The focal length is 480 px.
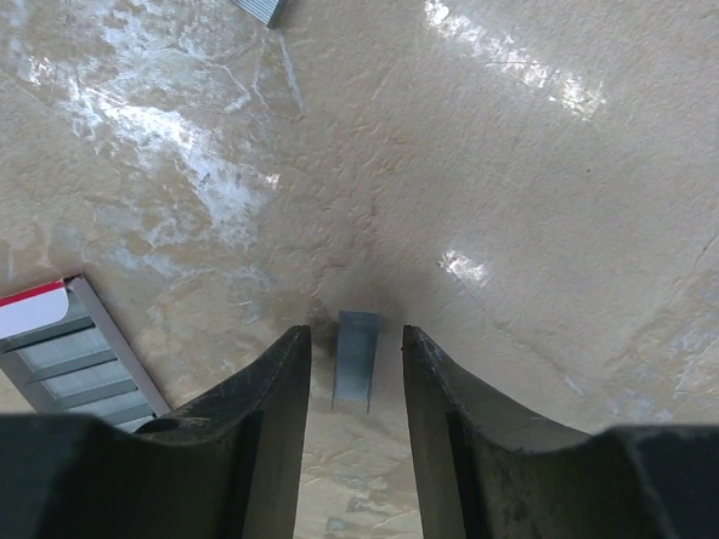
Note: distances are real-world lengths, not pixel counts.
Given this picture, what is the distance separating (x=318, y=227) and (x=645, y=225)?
96 millimetres

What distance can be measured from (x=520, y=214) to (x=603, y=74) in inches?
1.62

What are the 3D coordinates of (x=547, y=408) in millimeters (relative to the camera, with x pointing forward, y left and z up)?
(170, -67, -50)

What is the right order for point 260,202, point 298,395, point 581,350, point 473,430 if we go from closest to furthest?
point 473,430 → point 298,395 → point 260,202 → point 581,350

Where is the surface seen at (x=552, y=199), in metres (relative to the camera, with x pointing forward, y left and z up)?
(0.137, -0.055, 0.020)

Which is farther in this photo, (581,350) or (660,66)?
(581,350)

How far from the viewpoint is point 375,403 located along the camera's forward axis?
169 millimetres

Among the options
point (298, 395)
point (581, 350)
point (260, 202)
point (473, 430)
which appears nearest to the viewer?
point (473, 430)

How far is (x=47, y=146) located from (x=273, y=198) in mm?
64

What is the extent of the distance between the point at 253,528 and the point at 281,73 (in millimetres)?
104

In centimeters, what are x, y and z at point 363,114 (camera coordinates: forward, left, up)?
(12.8, -0.1, 4.1)

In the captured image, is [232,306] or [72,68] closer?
[72,68]

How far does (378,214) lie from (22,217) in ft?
0.347

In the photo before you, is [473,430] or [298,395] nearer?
[473,430]

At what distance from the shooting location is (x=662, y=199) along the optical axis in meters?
0.137

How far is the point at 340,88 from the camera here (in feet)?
0.411

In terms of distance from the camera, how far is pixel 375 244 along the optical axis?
144 millimetres

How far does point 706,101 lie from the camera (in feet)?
0.411

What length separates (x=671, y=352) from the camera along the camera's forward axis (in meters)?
0.159

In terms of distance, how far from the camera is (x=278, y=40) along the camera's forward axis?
0.396 ft

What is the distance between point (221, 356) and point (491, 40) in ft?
0.410

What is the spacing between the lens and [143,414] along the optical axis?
0.169 m

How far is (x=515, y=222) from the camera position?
140 millimetres
